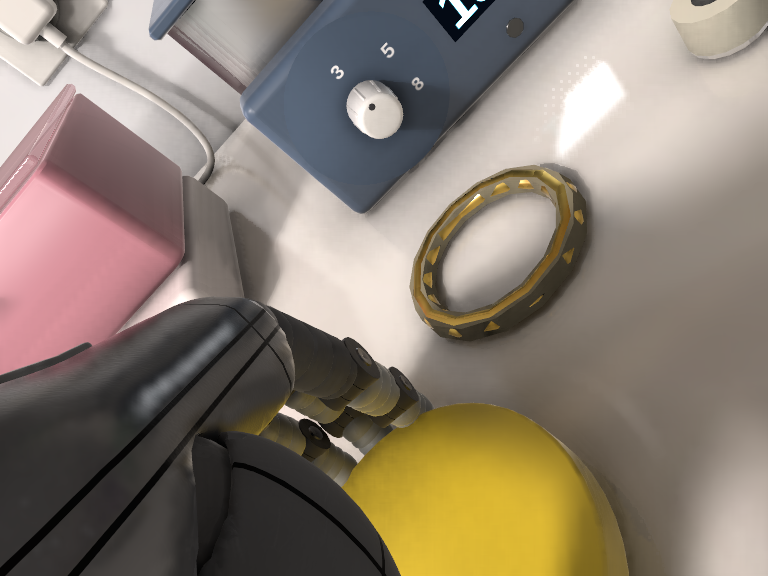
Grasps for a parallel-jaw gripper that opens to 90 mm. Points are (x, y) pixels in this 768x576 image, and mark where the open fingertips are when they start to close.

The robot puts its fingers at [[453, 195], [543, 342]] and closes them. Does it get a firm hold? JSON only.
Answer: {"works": true}

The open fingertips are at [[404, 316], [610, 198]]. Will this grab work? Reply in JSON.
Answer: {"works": true}

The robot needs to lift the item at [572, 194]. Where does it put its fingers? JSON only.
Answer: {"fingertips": [[405, 342], [594, 153]]}

